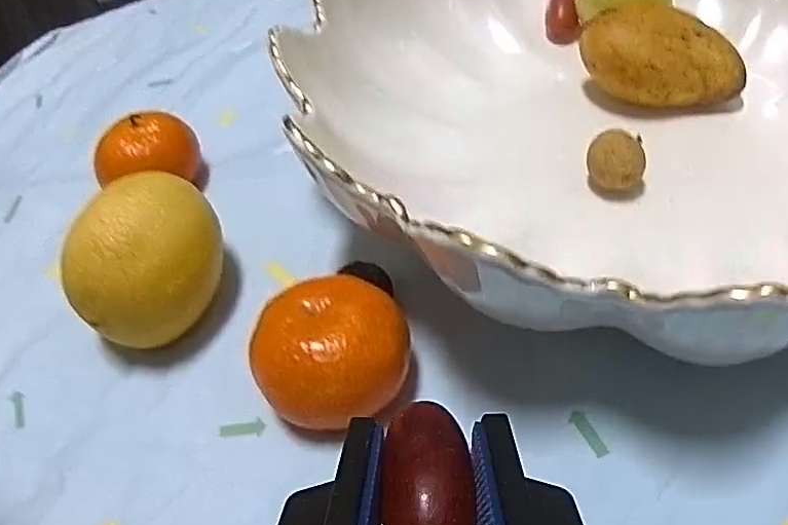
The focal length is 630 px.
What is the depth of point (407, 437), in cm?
11.8
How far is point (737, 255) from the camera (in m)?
0.20
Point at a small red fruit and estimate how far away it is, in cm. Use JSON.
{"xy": [561, 16], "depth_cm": 30.3}
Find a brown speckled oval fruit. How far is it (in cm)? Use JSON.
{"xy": [661, 58], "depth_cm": 24.0}
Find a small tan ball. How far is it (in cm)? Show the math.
Position in the image: (614, 160)
Edge pixels: (611, 197), (620, 129)
Span in the image = √((620 − 611)² + (197 − 129)²) = 69 px
Real span ≈ 2.5 cm
Depth = focal length × real span / span in the image = 630 × 2.5 / 69 = 22.8 cm
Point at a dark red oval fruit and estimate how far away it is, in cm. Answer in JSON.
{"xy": [429, 484], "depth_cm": 10.8}
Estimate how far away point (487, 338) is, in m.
0.20
